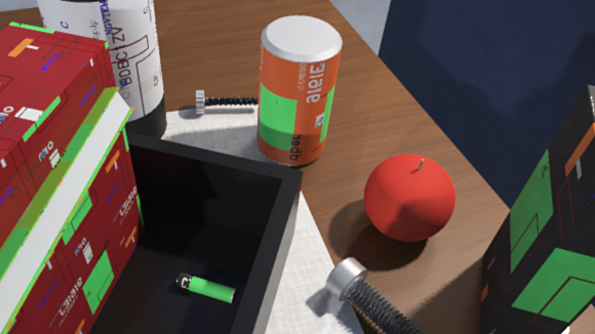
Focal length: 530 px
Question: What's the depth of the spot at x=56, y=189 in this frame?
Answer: Roughly 25.9 centimeters

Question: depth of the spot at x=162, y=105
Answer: Roughly 49.2 centimeters

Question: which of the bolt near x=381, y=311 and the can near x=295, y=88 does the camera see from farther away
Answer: The can

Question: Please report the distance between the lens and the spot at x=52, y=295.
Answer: Roughly 29.9 centimeters

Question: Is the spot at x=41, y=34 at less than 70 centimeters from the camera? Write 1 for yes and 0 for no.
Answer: 1

